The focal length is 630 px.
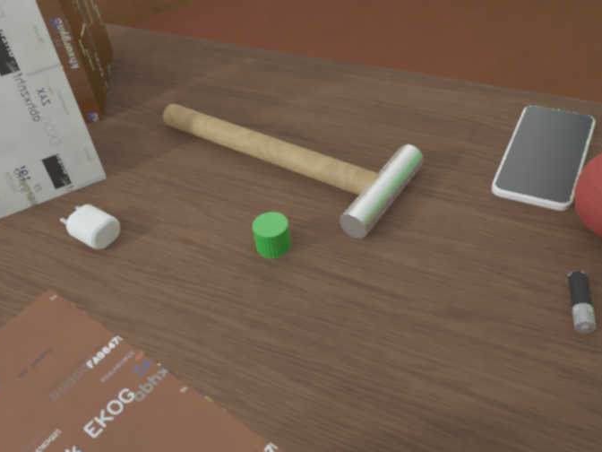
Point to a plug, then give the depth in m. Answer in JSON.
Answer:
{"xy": [92, 226], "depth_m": 0.564}

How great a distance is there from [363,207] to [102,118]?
0.356 meters

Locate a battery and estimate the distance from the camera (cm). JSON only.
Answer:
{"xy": [581, 302], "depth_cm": 47.1}

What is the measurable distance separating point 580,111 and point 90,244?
0.511 meters

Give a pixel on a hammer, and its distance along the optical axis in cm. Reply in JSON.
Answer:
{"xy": [311, 165], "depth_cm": 60.4}

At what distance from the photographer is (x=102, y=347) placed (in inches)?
9.36

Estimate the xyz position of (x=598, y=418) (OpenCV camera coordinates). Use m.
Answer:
(0.198, 0.128, 0.420)

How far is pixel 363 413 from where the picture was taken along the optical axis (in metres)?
0.438

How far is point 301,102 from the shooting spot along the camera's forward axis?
719 millimetres

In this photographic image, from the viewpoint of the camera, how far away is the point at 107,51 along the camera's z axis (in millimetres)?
815

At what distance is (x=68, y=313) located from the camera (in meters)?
0.251

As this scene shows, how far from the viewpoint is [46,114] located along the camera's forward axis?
0.580 m

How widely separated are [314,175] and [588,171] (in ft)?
0.782

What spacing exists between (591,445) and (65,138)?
51.2 centimetres

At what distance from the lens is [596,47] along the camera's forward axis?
2450 millimetres

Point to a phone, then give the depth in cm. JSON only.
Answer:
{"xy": [545, 158], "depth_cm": 59.9}

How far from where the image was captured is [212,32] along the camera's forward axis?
2.834 metres

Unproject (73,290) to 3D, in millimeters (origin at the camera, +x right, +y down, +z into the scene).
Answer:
(-198, 56, 545)
